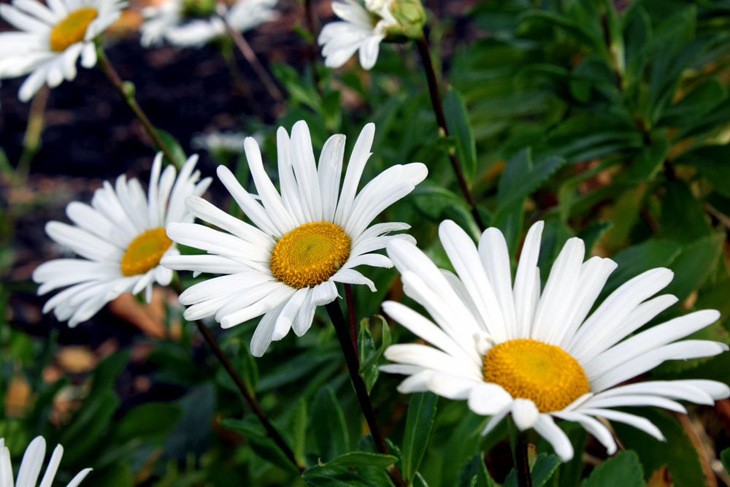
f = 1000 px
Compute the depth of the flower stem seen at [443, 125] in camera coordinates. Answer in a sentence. It's 0.252 meters away.
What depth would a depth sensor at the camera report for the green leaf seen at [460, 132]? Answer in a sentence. The green leaf seen at [460, 132] sits about 0.269 meters away.
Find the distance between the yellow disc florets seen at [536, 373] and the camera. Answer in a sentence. The depth is 0.176 meters.
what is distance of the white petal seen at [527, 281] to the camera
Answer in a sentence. The white petal seen at [527, 281] sits about 0.190 meters away.
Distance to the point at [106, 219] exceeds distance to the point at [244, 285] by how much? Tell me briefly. About 0.068 meters.
